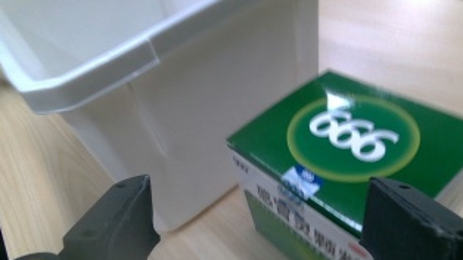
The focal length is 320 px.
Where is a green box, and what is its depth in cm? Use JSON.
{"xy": [345, 133], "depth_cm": 14.0}
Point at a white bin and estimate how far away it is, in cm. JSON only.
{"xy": [157, 71], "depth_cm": 14.4}
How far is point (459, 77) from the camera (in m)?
0.26
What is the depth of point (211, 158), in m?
0.20
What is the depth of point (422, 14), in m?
0.34
